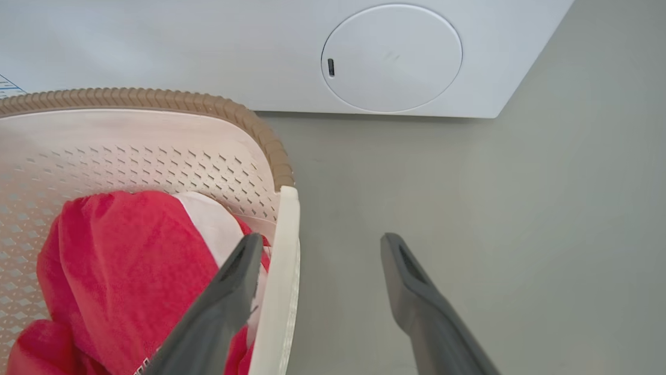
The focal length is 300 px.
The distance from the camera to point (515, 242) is 27 centimeters.
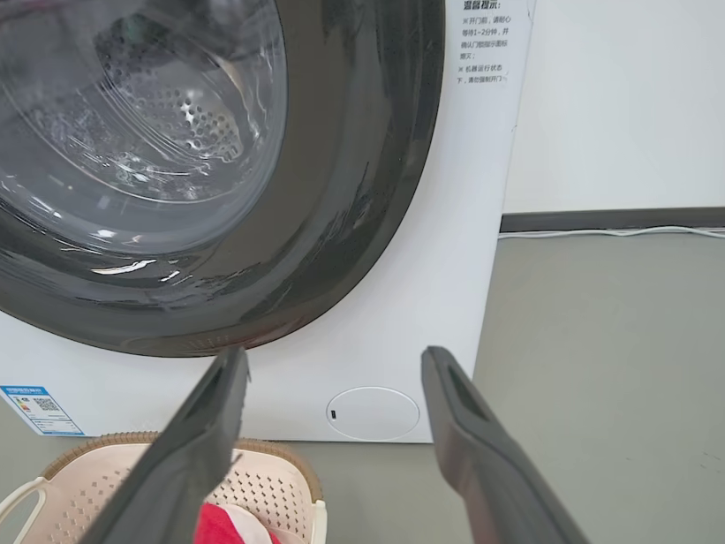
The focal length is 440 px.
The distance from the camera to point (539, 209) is 86 centimeters.
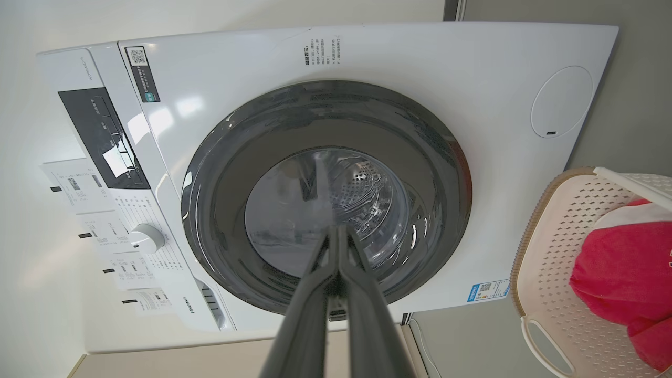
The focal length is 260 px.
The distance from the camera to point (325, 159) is 40 centimeters.
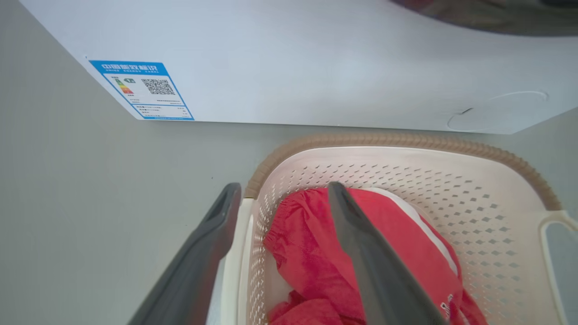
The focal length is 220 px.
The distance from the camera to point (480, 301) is 23 centimeters.
